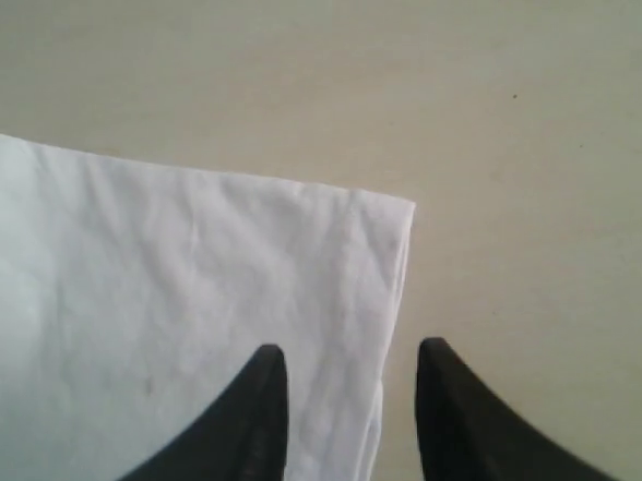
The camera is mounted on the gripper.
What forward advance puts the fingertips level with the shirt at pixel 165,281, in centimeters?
roughly 8.3 cm
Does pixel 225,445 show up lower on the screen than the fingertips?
yes
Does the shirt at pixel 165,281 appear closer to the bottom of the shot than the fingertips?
no
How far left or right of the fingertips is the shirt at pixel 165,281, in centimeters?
6.8 cm left
